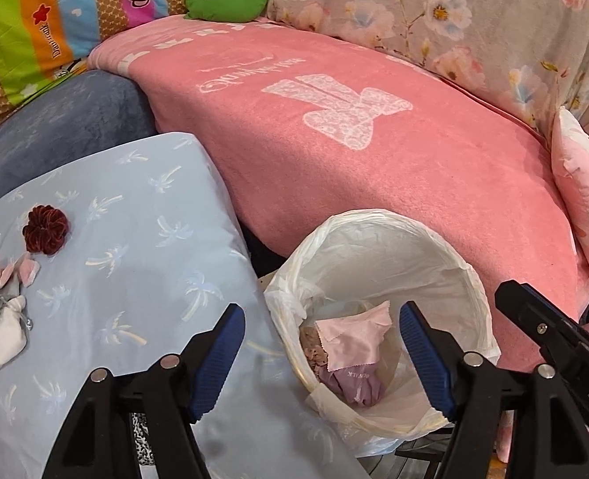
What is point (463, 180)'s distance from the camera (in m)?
0.356

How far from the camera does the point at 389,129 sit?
400 mm

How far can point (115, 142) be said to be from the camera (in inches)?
22.41

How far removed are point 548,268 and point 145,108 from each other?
0.938m

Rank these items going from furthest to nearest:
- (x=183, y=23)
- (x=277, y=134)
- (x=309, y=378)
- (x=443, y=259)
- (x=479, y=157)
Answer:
(x=183, y=23), (x=479, y=157), (x=277, y=134), (x=443, y=259), (x=309, y=378)

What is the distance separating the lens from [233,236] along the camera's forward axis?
29.7 cm

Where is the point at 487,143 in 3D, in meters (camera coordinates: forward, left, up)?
(0.449, -0.409, 0.207)

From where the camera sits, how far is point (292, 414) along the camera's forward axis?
0.190m

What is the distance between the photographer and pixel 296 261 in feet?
0.852

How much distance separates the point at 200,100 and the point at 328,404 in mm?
470

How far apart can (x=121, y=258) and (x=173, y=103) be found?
1.194ft

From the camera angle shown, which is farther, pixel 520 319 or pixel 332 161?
pixel 332 161

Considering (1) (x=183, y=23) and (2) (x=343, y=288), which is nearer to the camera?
(2) (x=343, y=288)

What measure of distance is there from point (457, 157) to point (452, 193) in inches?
4.48

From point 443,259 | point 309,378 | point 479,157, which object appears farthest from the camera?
point 479,157

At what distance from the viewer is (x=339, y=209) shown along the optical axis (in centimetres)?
36.4

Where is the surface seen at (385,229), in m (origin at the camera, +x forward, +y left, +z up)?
(0.325, -0.113, 0.012)

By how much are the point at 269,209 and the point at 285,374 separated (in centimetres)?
29.1

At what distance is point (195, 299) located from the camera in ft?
0.792

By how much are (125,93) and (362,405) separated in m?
0.838

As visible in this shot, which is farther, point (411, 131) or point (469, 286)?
point (411, 131)

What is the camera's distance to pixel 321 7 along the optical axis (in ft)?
2.398

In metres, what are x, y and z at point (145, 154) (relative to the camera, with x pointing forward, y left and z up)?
(0.352, 0.228, 0.125)
